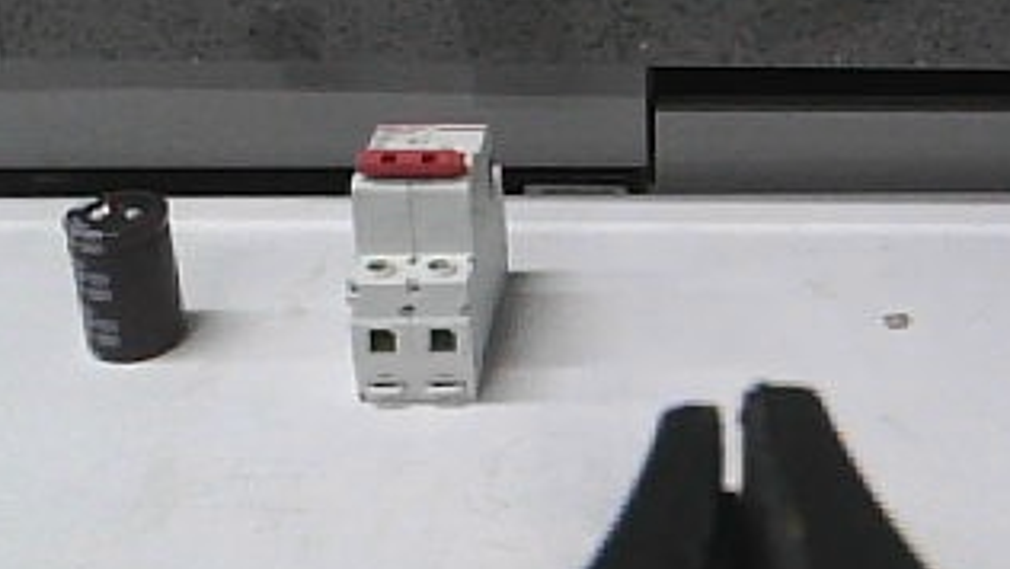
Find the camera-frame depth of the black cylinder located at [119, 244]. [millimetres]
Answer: Maybe 476 millimetres.
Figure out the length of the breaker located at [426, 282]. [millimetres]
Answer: Somewhere around 82 millimetres.
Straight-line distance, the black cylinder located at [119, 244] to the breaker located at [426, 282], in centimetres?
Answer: It comes to 9.8 centimetres.
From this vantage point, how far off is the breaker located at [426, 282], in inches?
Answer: It's about 17.9 inches away.
